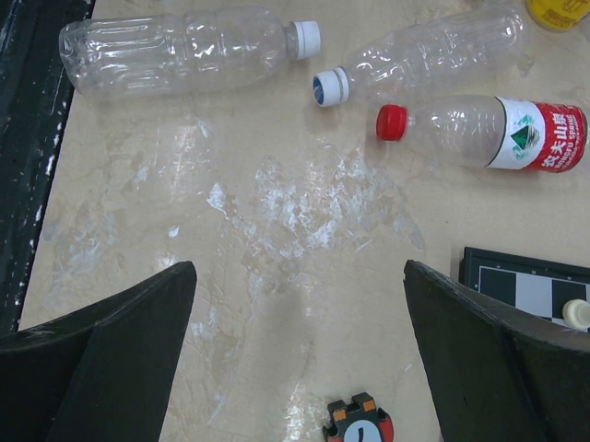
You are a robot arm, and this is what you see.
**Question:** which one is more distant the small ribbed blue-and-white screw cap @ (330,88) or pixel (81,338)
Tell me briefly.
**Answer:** The small ribbed blue-and-white screw cap @ (330,88), by depth.

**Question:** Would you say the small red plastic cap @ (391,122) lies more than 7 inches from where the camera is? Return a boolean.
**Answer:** True

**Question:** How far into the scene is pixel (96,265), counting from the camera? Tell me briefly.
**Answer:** It's roughly 12 inches from the lens.

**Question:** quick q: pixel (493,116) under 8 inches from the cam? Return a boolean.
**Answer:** False

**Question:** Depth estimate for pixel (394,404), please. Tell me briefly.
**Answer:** Pixel (394,404) sits about 12 inches away.

